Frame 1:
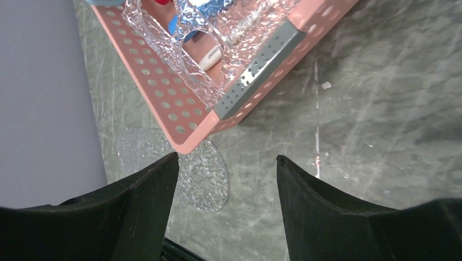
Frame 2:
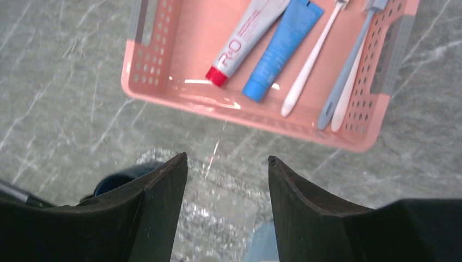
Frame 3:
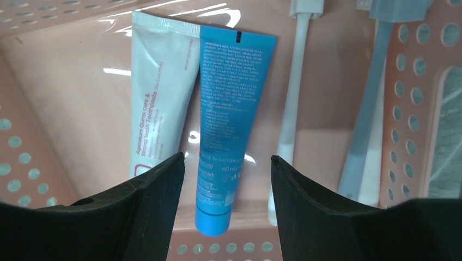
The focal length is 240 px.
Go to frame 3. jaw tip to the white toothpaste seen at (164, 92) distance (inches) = 2
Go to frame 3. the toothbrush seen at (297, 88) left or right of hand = right
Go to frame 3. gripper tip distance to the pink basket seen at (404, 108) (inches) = 4
